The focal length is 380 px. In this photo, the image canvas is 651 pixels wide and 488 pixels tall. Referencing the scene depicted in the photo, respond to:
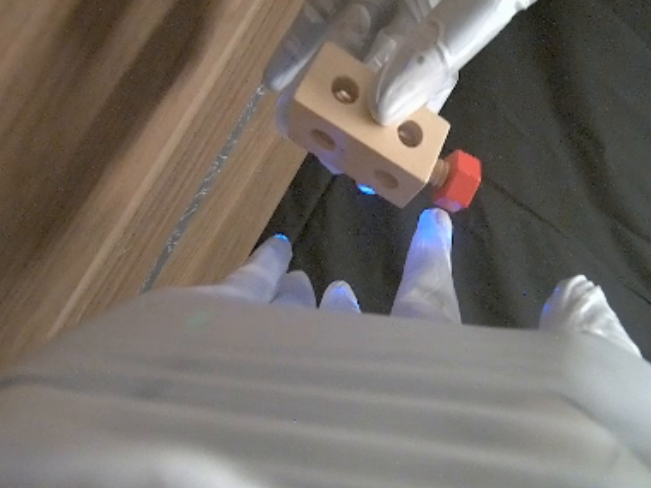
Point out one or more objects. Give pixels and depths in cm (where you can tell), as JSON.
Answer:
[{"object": "block", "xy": [371, 114], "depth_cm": 16.9}, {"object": "screw", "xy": [459, 179]}]

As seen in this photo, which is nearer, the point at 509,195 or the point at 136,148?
the point at 136,148

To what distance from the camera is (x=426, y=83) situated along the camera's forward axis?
16.2 cm

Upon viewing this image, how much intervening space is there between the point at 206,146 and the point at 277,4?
122 mm

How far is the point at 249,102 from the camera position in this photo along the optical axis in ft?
1.21

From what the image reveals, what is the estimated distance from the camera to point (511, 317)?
2.022ft

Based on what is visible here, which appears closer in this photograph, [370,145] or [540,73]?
[370,145]

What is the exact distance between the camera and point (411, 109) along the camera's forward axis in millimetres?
168

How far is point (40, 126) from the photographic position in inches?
7.86

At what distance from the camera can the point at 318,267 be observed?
2.057 feet

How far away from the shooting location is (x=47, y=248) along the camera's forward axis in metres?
0.24

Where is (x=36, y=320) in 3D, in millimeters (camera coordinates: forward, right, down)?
(265, -173, 44)

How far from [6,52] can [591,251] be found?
0.76m

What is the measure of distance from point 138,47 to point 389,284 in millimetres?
474

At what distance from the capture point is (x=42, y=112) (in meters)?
0.20

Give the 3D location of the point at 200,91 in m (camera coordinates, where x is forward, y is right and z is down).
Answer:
(0.295, -0.086, -0.100)

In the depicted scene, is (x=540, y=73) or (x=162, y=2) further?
(x=540, y=73)

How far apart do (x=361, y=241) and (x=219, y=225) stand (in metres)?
0.25
